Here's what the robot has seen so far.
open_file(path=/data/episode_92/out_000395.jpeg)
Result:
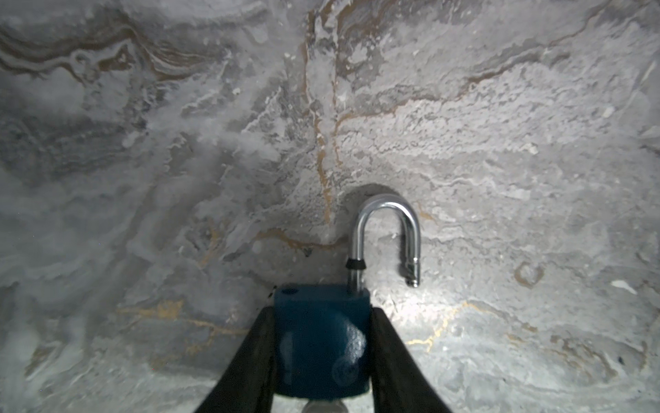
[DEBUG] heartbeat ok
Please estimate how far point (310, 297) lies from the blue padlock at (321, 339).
I'd say 1.4 centimetres.
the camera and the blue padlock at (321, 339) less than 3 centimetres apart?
No.
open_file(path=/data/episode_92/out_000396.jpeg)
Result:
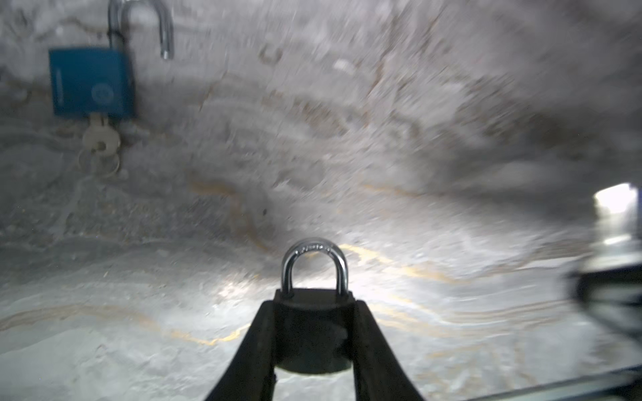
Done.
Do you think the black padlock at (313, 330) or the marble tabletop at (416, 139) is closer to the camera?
Should be the black padlock.
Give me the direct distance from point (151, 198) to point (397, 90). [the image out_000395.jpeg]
Best guess: 10.9 centimetres.
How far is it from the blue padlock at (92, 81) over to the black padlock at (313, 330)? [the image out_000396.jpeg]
approx 16.8 centimetres
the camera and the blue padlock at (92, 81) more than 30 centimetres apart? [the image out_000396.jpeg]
No.
